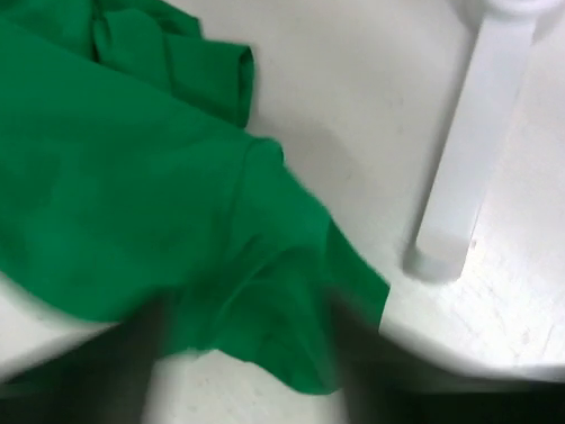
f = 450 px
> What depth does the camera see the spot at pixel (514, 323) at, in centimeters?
26.5 centimeters, roughly.
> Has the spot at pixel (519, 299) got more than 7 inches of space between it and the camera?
yes
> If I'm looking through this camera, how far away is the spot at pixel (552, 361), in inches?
I'd estimate 10.2 inches.
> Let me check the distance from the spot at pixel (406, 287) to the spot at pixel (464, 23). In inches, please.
6.9 inches
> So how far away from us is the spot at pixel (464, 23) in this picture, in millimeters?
It's about 300 millimeters away.
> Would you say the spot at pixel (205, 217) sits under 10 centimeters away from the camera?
no
